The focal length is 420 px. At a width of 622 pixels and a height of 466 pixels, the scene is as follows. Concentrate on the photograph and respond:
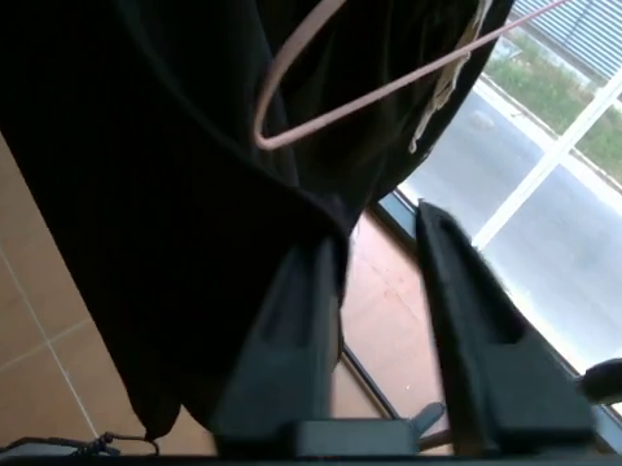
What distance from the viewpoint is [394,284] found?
4.126ft

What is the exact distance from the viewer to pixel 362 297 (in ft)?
3.984

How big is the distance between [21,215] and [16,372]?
17.77 inches

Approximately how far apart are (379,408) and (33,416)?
0.816 meters

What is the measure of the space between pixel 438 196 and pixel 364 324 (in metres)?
0.576

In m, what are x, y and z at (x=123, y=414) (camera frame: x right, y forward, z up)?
(-0.448, 1.041, -0.440)

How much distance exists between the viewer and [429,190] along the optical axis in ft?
4.915

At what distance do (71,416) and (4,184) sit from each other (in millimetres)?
722

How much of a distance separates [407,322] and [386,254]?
226 mm

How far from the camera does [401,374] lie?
1116mm

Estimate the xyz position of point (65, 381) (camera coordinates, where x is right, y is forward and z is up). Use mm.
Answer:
(-592, 1056, -360)

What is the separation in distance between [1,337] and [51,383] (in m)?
0.176

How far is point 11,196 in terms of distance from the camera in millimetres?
1280

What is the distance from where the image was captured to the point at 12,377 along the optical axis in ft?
3.414

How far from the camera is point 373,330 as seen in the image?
3.833ft

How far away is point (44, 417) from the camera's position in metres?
1.010

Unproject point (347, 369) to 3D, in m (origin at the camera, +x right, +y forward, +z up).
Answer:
(0.100, 1.104, -0.362)

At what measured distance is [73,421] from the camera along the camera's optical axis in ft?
3.325
